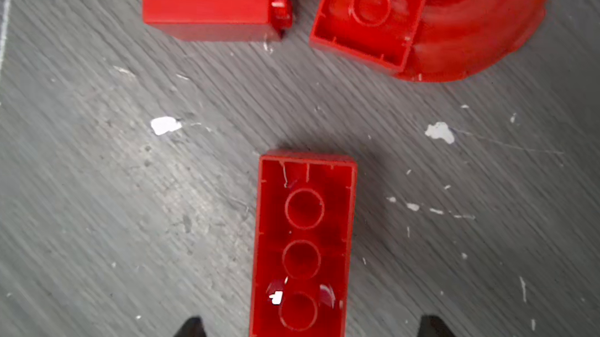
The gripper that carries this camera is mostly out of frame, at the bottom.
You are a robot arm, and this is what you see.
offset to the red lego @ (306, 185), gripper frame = 0.2 centimetres to the left; 1.4 centimetres up; 4.0 centimetres forward.
